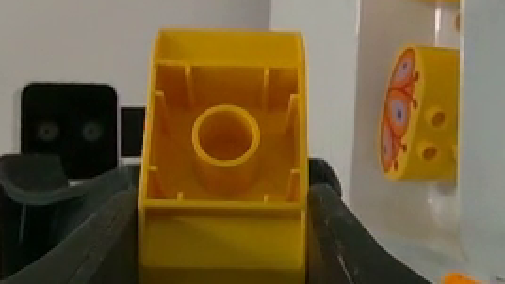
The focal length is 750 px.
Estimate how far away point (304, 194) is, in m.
0.14
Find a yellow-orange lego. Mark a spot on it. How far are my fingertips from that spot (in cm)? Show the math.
Where the fingertips would meet: pixel (226, 201), depth ≈ 14.9 cm
Yellow-orange lego: pixel (225, 128), depth ≈ 15.2 cm
Forward = object depth - fingertip depth = 15.2 - 14.9 = 0.3 cm
Right of the fingertips ≈ 0.0 cm
Down from the fingertips ≈ -1.4 cm
Total distance = sqrt(forward^2 + right^2 + down^2) = sqrt(0.3^2 + 0.0^2 + (-1.4)^2) = 1.4 cm
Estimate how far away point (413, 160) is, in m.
0.32
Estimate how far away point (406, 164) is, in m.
0.32
